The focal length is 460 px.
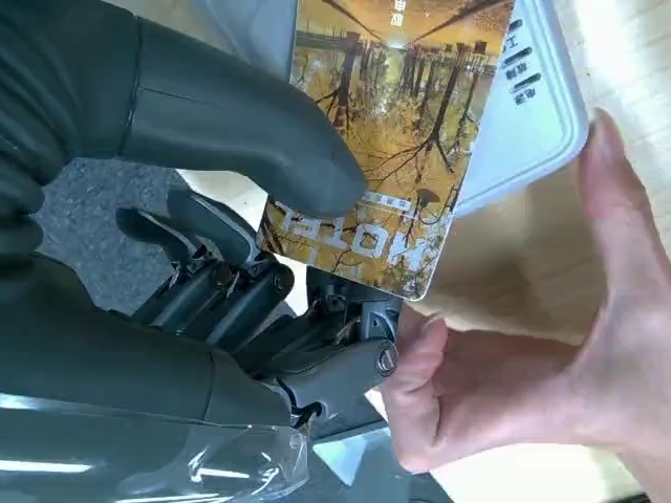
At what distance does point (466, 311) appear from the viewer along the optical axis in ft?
0.75

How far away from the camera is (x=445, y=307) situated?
0.23 m

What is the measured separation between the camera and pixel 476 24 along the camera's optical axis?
0.375 ft

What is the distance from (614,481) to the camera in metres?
0.28

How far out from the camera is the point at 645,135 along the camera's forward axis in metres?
0.16

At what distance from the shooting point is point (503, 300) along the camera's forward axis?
22.2 cm

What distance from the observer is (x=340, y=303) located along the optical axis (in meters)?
0.14

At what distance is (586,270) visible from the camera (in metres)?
0.21

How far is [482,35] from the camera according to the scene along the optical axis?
4.47 inches

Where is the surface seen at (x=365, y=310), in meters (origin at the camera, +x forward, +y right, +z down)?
(0.137, 0.009, 0.018)
